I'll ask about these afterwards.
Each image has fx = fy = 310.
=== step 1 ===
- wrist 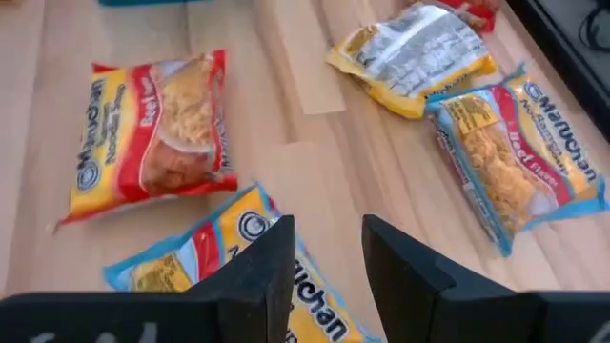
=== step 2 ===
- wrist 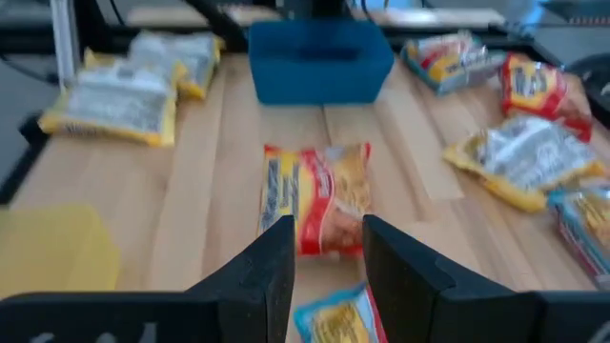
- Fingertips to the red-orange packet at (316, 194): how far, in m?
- 0.161 metres
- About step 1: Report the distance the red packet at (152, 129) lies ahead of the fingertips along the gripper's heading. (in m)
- 0.113 metres
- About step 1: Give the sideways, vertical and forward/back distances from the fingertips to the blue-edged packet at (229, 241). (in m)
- 0.057 metres left, then 0.052 metres down, then 0.071 metres forward
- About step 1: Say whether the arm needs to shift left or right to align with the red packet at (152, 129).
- Left
